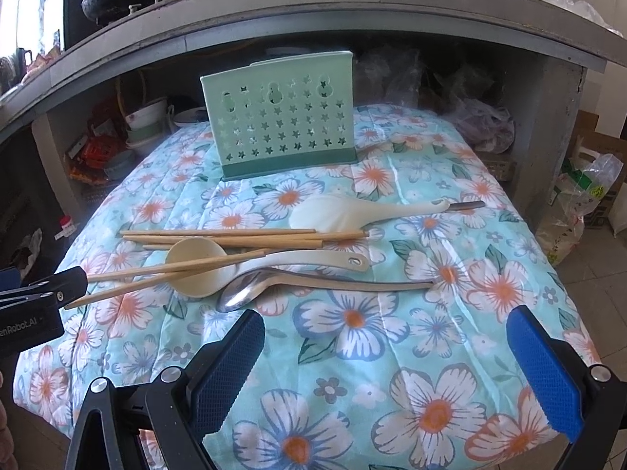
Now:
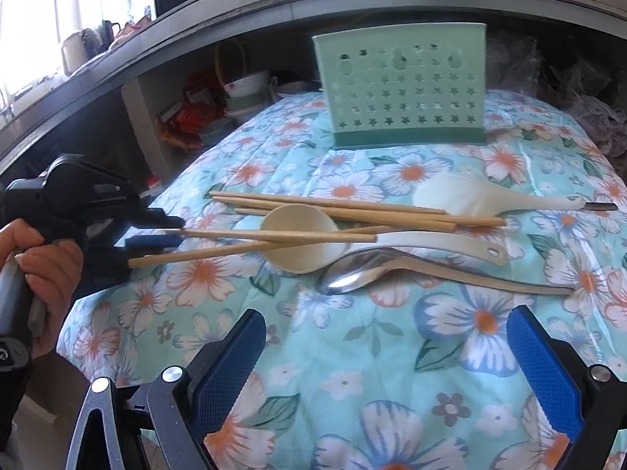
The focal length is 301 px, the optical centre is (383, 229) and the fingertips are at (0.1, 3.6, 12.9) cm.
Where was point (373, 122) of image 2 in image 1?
[255, 152]
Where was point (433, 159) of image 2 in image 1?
[307, 183]
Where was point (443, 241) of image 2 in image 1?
[311, 257]
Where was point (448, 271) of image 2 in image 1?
[318, 281]
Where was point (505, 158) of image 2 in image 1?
[374, 173]
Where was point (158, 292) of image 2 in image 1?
[90, 328]
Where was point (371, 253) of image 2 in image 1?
[255, 274]
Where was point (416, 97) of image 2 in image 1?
[291, 126]
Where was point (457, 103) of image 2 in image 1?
[328, 128]
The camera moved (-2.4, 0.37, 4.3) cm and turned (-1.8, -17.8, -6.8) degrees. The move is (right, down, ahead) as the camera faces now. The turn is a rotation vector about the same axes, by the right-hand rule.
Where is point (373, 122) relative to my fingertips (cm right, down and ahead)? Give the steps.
Same point in image 1: (255, 152)
Lens distortion: too large to triangulate
Depth by eye ≈ 33.4 cm
Right of the camera ≈ -1.2 cm
Down from the camera ≈ -12.4 cm
Offset = (right, down, depth) − fingertips = (-1.2, -12.4, 33.4) − (0.1, 3.6, 12.9) = (-1.3, -16.0, 20.5) cm
Between the fingers? no
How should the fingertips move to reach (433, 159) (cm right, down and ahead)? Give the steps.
Same point in image 1: (307, 183)
Lens distortion: too large to triangulate
Depth by eye ≈ 28.7 cm
Right of the camera ≈ 5.0 cm
Down from the camera ≈ -6.9 cm
Offset = (right, down, depth) − fingertips = (5.0, -6.9, 28.7) − (0.1, 3.6, 12.9) = (4.9, -10.5, 15.8) cm
Between the fingers? no
